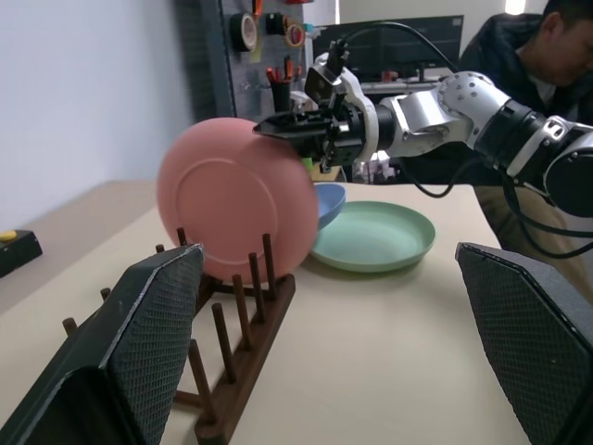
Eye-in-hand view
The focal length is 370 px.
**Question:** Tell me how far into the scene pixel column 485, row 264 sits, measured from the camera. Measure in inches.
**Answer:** 3.5 inches

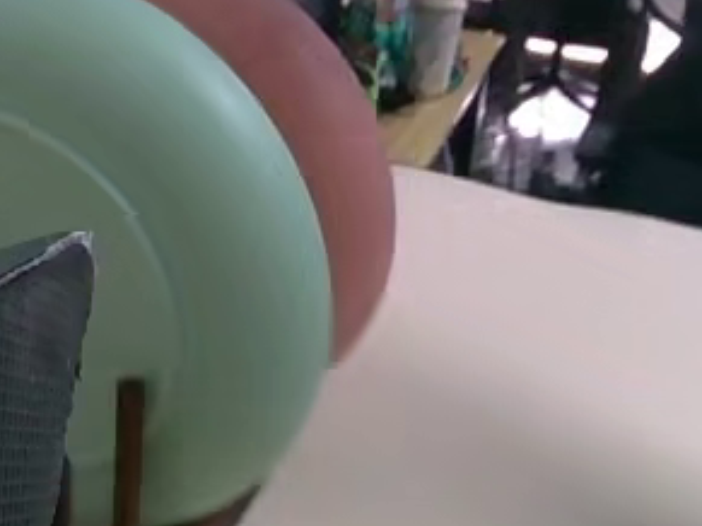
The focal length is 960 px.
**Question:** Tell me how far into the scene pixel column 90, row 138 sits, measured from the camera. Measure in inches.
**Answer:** 9.1 inches

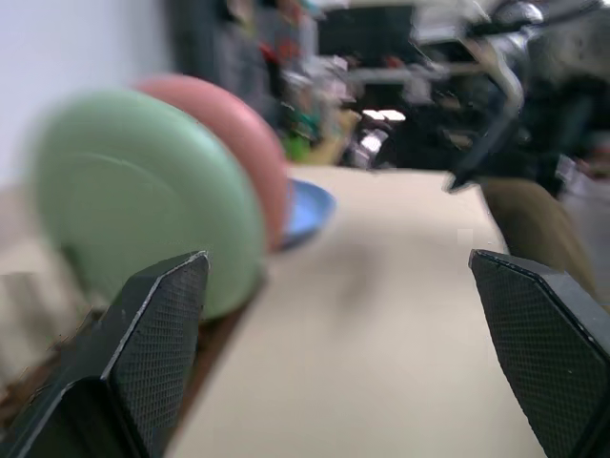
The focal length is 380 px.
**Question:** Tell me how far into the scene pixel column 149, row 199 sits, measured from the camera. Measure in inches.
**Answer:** 9.6 inches

